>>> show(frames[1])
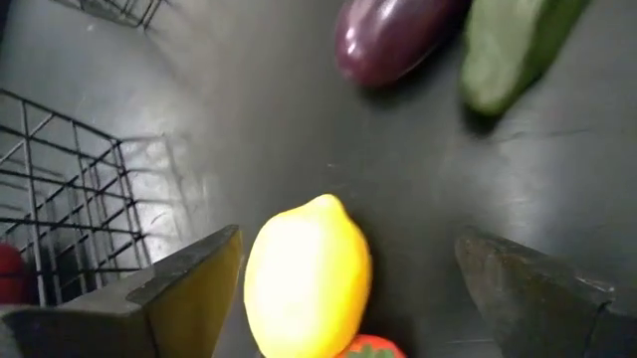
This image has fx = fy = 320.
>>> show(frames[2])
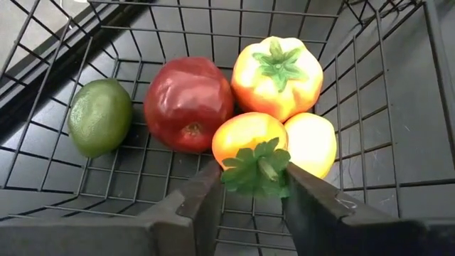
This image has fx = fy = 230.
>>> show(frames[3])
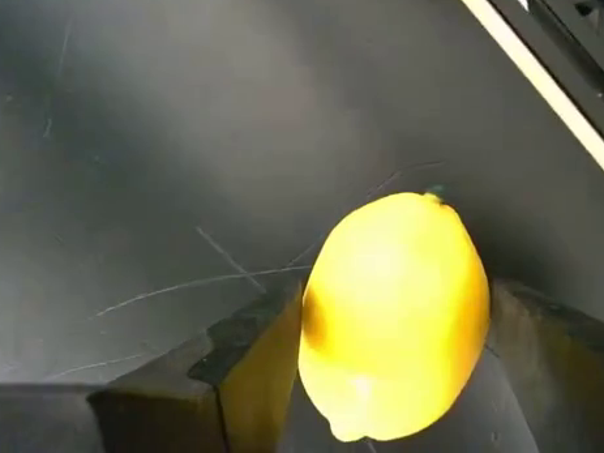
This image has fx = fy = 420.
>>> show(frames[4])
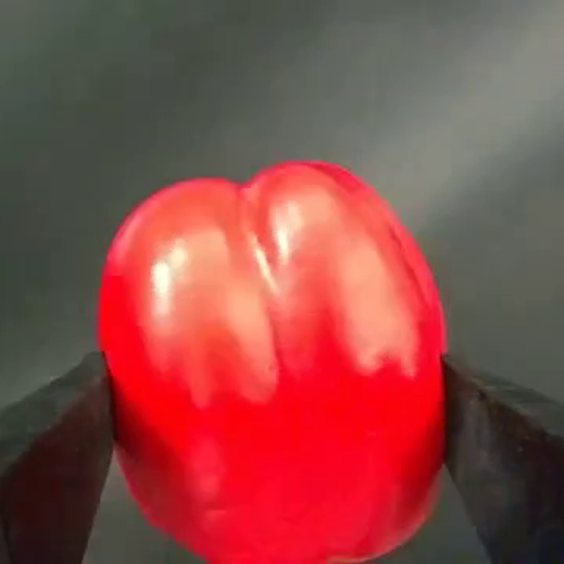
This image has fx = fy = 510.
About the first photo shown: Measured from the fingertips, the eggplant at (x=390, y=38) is 8.3cm away.
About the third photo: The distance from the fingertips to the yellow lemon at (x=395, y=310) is 0.9cm.
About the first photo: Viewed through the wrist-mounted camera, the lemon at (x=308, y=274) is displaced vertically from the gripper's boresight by 1.8cm down.
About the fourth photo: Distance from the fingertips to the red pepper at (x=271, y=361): 2.3cm.
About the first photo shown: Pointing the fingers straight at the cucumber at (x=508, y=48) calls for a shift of 5.7cm right and 6.1cm up.
